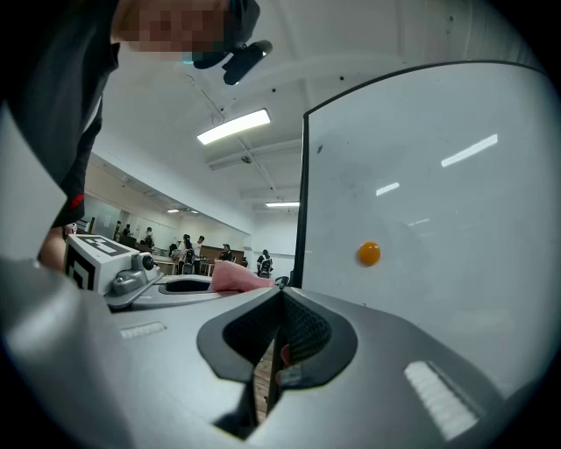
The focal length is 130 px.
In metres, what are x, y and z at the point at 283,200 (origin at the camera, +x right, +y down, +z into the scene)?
(0.078, -0.805, 4.496)

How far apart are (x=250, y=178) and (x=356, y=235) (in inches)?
152.93

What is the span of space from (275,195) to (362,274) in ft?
13.752

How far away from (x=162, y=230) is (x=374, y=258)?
8014 mm

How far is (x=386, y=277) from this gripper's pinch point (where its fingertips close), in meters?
0.161

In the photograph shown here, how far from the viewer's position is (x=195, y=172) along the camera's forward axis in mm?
2912

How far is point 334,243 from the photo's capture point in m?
0.218

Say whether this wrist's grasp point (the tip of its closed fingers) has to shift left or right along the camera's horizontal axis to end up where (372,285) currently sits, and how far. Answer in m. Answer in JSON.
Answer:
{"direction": "right", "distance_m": 0.139}

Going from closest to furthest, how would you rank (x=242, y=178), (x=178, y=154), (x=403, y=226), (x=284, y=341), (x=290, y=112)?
(x=403, y=226) < (x=284, y=341) < (x=290, y=112) < (x=178, y=154) < (x=242, y=178)

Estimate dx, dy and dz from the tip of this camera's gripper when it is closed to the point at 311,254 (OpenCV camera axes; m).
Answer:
(0.064, 0.005, 0.135)

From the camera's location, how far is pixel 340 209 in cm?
22.6

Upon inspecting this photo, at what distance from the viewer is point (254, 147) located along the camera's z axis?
106.93 inches

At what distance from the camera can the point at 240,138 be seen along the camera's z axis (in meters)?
2.488

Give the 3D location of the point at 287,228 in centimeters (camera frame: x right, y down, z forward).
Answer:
(20.9, 17.0, 476.0)

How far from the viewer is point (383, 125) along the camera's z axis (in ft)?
0.634

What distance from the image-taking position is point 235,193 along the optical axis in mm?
4270

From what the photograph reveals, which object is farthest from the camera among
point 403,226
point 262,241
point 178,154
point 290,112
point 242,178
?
point 262,241

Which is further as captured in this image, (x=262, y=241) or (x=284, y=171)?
(x=262, y=241)

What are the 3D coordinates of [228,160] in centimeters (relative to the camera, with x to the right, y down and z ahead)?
(-132.0, -156.9, 299.1)

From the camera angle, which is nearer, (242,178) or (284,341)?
(284,341)

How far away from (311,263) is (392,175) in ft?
0.682

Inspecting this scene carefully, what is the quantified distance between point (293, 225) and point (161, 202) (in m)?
6.426

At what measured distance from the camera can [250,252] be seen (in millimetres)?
5012

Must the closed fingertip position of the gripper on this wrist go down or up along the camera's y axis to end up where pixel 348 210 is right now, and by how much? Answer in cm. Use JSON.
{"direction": "up", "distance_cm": 7.5}

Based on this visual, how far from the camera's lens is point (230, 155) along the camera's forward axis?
2.797 m

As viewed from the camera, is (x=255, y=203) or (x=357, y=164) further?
(x=255, y=203)

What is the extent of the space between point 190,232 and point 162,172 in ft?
14.976
